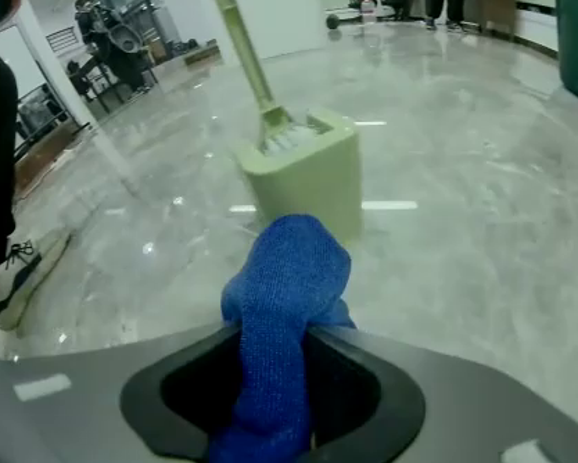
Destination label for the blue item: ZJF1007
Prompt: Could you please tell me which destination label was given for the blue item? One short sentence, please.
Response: The destination label for the blue item is ZJF1007.

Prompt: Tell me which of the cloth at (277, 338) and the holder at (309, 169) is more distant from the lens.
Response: holder

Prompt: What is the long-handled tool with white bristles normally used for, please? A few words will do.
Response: Scrubbing and cleaning

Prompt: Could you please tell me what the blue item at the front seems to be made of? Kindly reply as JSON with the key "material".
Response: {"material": "fabric"}

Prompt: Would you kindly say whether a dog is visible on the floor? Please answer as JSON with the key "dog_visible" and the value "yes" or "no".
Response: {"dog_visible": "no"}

